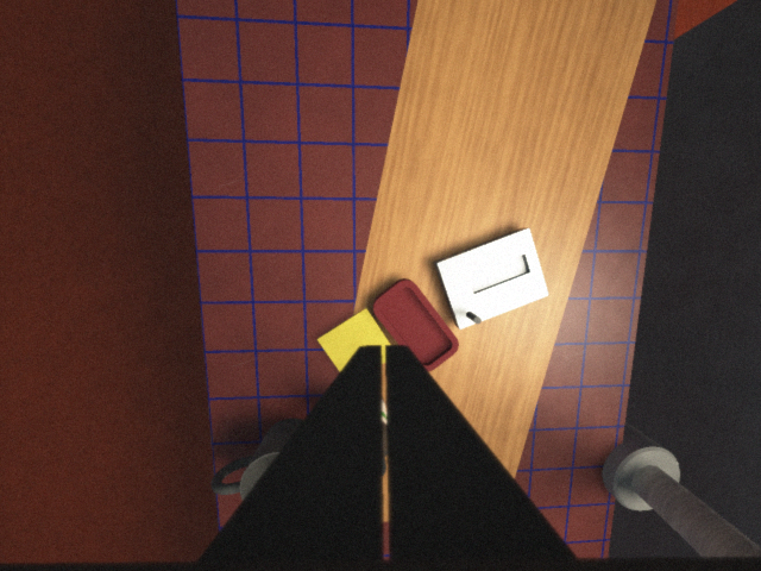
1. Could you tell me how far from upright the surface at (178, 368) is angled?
90°
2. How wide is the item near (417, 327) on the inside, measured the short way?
1.6 inches
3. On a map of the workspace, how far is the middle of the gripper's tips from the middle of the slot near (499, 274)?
5.8 inches
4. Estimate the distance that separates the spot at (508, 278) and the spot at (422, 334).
4.5 inches
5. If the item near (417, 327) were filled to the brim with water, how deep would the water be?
0.3 inches
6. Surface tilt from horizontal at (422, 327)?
0°
